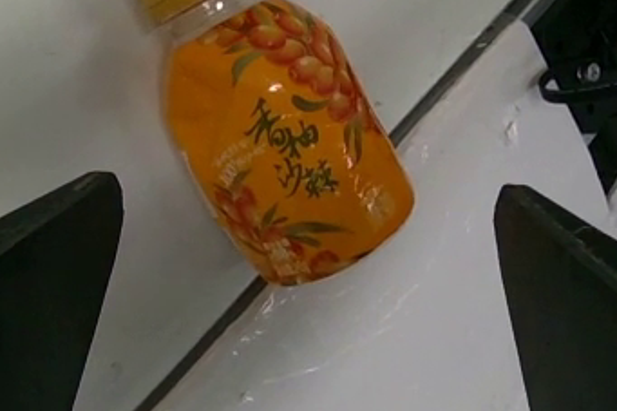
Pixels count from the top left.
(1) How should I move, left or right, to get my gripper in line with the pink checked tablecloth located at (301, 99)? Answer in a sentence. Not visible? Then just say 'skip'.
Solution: skip
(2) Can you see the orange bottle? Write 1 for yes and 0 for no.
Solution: 1
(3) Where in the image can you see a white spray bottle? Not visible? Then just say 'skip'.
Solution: skip
